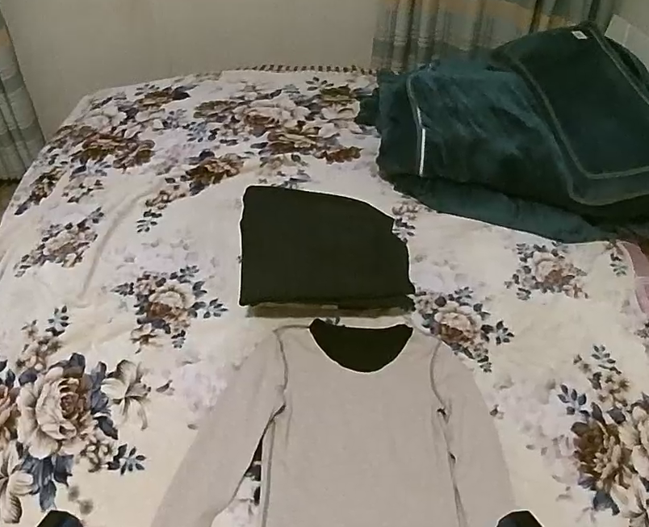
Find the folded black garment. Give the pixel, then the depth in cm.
[320, 246], 81cm
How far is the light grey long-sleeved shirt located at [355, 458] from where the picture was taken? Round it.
Its depth is about 68cm.
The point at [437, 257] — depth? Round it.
Estimated at 98cm.
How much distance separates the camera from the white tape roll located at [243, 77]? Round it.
I don't see a white tape roll.
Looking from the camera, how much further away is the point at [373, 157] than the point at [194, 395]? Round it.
46cm farther.
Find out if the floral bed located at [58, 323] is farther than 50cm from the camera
Yes.
